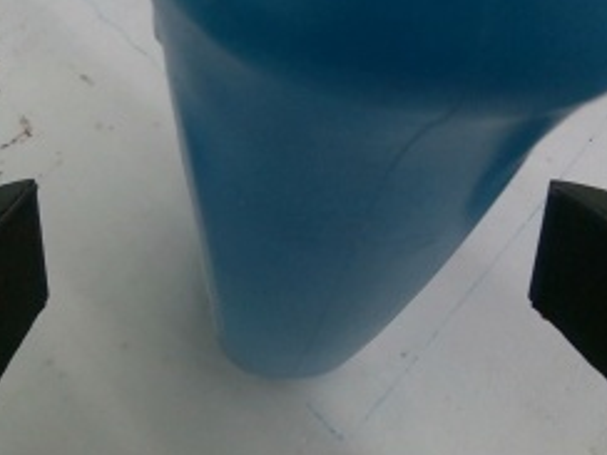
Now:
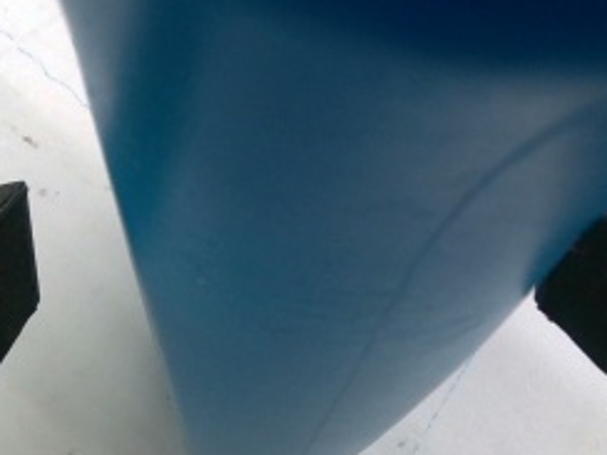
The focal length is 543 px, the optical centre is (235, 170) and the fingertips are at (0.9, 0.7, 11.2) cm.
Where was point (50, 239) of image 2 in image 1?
[105, 168]
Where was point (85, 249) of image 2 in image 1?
[136, 178]
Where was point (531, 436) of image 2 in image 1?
[519, 355]
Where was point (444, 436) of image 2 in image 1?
[443, 349]
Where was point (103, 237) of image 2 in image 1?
[155, 168]
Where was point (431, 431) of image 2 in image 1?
[432, 345]
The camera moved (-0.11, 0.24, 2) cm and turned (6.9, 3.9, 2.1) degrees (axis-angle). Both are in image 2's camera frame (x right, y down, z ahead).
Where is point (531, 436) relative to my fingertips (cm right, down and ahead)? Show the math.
Same point in image 1: (519, 355)
Lens distortion: small
With the camera's turn undone = (519, 355) rotated by (-6.9, -3.9, -2.1) degrees = (493, 413)
Shift in x = 493 - 531 = -38 px
Pixels from centre = 493 - 235 = 258 px
Depth = (focal length * move right - pixels from centre * move ahead) / shift = (543 * (-0.11) - 258 * 2) / (-38) = (-59.73 - 516) / (-38) = -575.73 / (-38) = 15.2 cm
Right of the camera = (x - centre x) * depth / focal length = (531 - 235) * 15.2 / 543 = 8.3 cm
Down from the camera = (y - centre y) * depth / focal length = (436 - 170) * 15.2 / 543 = 7.4 cm
From the fingertips = (right, down, depth) - fingertips = (8.3, 7.4, 15.2) - (0.9, 0.7, 11.2) = (7.4, 6.7, 4.0) cm
Between the fingers? no
